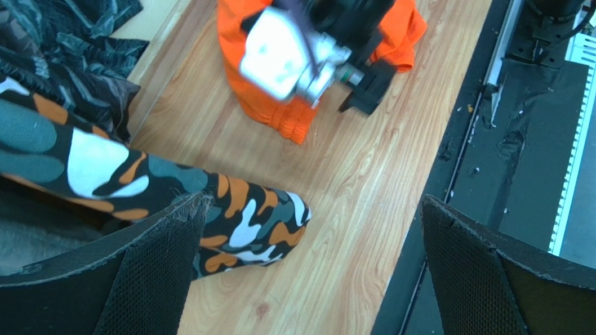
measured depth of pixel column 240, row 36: 42.9 cm.
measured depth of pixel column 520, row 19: 47.7 cm.
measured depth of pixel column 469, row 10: 49.6 cm.
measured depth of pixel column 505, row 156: 42.8 cm.
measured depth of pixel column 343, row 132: 45.8 cm.
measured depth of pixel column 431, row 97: 46.1 cm.
